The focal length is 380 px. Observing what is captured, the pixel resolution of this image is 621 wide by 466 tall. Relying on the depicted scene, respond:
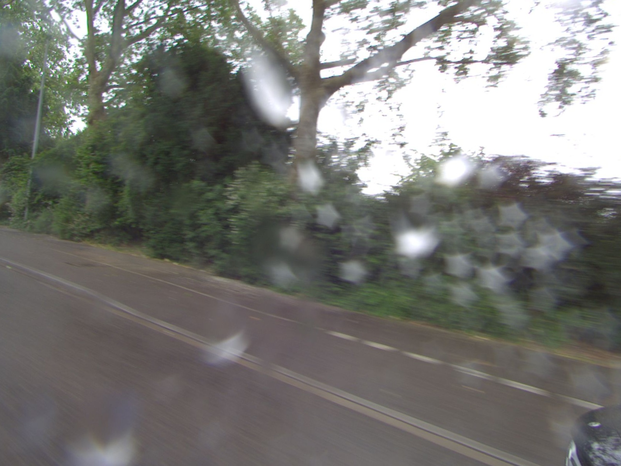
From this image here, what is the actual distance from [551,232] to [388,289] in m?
3.63

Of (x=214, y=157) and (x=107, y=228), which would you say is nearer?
(x=214, y=157)

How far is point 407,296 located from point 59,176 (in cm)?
1884

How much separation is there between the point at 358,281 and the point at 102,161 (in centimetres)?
1376

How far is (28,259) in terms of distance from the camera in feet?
35.0

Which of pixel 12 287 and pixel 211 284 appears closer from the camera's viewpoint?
pixel 12 287

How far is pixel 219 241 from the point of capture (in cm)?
1169

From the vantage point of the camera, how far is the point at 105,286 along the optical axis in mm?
8227

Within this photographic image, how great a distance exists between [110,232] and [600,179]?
17.7 meters

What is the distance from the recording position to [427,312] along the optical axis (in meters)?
8.07

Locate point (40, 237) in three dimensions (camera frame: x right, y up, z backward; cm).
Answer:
(-1157, -20, -1726)

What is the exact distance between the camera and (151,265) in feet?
39.3

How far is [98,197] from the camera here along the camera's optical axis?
16.9 m

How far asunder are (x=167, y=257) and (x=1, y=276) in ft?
18.1

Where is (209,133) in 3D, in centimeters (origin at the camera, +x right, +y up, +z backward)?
(-296, 281, -1159)

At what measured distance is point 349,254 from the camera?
917 centimetres

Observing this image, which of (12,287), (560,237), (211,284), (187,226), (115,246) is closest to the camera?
(12,287)

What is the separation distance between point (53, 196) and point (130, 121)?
762cm

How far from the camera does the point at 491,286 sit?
884 centimetres

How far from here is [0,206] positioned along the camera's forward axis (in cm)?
2237

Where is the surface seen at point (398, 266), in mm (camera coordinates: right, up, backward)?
(2318, -850, -9866)

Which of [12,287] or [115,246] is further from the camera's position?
[115,246]

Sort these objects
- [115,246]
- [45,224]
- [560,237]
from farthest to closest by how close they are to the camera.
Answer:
[45,224]
[115,246]
[560,237]
